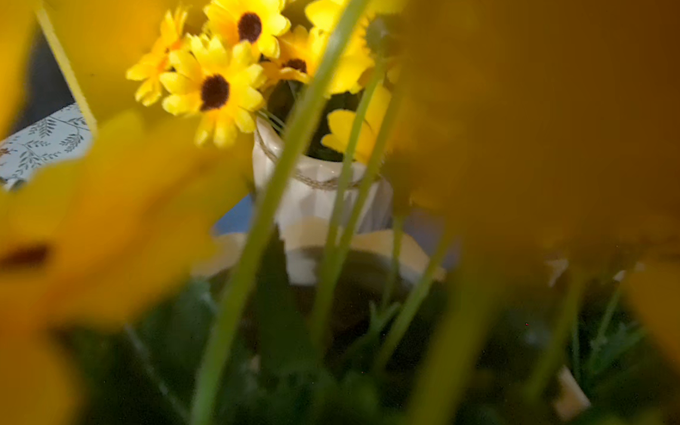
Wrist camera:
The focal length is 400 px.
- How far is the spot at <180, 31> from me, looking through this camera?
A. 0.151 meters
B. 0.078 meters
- A
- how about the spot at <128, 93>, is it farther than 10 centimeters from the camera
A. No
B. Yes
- B
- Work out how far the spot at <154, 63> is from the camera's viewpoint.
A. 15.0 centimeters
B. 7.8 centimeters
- A
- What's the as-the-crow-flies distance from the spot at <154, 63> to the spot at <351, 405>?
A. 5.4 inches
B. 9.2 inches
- A
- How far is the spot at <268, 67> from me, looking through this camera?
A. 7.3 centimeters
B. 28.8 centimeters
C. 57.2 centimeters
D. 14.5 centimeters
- D
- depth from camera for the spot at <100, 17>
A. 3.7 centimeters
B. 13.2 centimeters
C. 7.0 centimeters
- B
